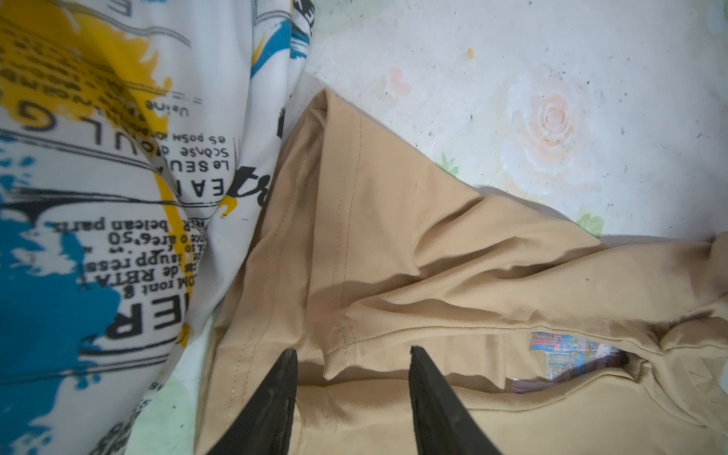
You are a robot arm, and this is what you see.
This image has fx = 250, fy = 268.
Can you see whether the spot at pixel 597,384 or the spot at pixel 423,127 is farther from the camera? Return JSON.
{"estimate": "spot at pixel 597,384"}

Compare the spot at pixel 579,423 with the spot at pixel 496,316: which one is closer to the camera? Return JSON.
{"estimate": "spot at pixel 496,316"}

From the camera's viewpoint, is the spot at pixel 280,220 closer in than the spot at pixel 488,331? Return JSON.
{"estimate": true}

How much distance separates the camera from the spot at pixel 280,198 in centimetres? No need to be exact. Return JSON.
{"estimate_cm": 13}

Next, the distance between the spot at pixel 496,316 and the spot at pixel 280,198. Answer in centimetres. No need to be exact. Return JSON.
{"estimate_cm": 15}

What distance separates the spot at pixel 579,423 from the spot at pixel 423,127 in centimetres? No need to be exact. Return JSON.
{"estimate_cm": 26}

